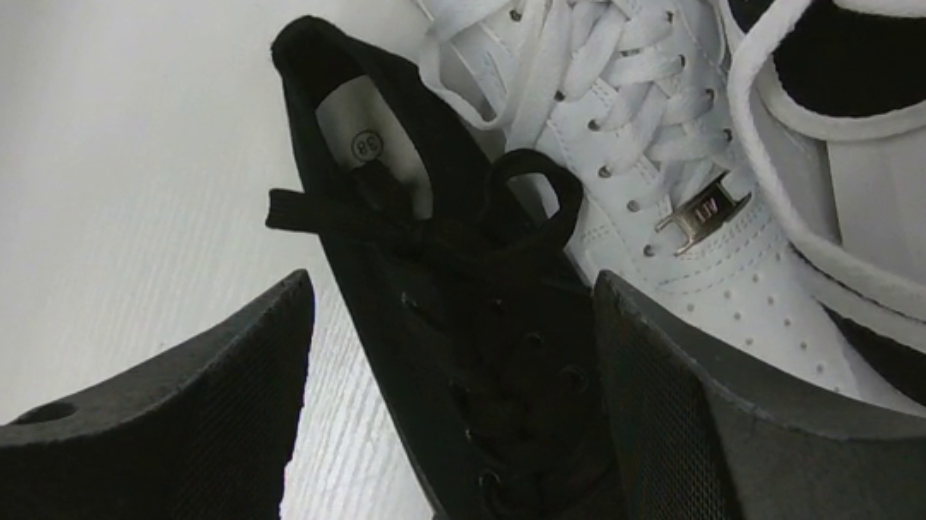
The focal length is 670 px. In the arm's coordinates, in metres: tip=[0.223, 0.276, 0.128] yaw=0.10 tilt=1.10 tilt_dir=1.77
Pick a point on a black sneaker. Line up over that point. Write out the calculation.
Black sneaker: pixel (464, 296)
Going straight down, the gripper lands at: (489, 305)
Error right in the picture: about -0.007 m
Error up in the picture: about 0.003 m
Picture right, in the arm's axes = (cos(yaw), sin(yaw)) = (cos(0.10), sin(0.10)) = (0.995, 0.100)
Picture up, in the arm's axes = (-sin(yaw), cos(yaw)) = (-0.100, 0.995)
Move = error right * picture right + error up * picture up = -0.007 * (0.995, 0.100) + 0.003 * (-0.100, 0.995) = (-0.007, 0.002) m
Goal = tip + move = (0.223, 0.276) + (-0.007, 0.002) = (0.216, 0.278) m
Length of the move = sqrt((-0.007)^2 + 0.002^2) = 0.007 m
Already lined up (within 0.02 m)? 0.007 < 0.02, so yes
